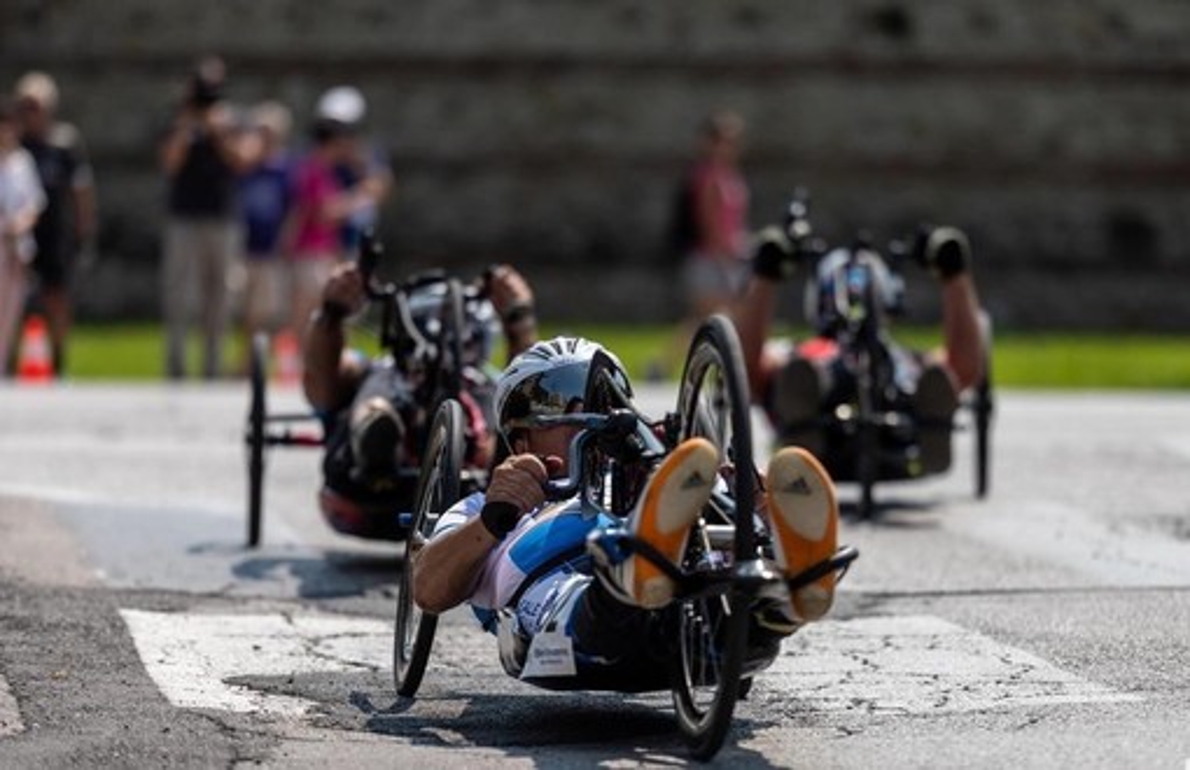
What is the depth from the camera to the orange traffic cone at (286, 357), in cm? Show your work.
Edge pixels: (287, 328), (286, 385)
Physical size across the view ≈ 40.9 cm
Apparent size = √((287 - 286)² + (385 - 328)²) = 57 px
Focal length ≈ 3470 px
Distance = focal length · physical size / apparent size = 3470 · 40.9 / 57 = 2489.9 cm
